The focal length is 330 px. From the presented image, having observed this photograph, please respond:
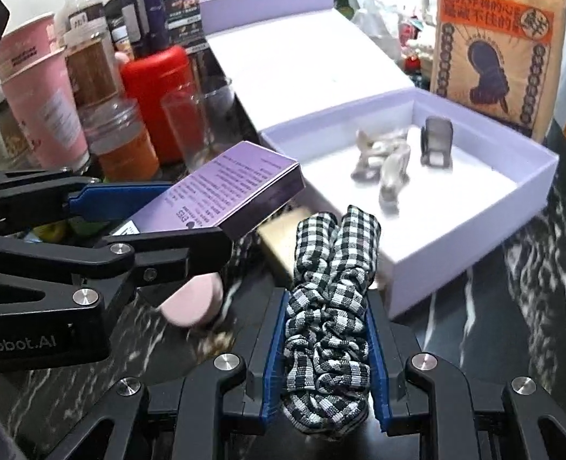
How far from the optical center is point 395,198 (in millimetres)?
292

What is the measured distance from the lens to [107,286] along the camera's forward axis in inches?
3.39

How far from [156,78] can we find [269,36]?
0.17m

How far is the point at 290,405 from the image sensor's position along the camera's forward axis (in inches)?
3.58

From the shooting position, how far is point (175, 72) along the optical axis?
0.38 m

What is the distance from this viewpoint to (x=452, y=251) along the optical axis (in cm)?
20.9

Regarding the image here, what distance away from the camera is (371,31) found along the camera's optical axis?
19.65 inches

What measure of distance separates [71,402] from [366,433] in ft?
0.74

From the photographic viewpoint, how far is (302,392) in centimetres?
9.2

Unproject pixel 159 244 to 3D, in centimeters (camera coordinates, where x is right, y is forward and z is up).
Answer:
(-4.4, 11.2, -0.6)

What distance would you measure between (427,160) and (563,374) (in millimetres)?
264

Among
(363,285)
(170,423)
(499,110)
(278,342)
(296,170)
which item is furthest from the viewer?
(499,110)

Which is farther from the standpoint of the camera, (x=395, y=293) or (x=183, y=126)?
(x=183, y=126)

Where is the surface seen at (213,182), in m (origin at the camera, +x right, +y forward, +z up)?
(-0.033, 0.154, 0.022)

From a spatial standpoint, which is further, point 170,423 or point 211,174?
point 211,174

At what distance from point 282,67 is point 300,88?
48mm

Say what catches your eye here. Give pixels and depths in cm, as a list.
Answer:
- black-and-white gingham scrunchie [332, 305]: 10.3 cm

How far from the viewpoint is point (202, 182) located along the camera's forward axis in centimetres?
15.6
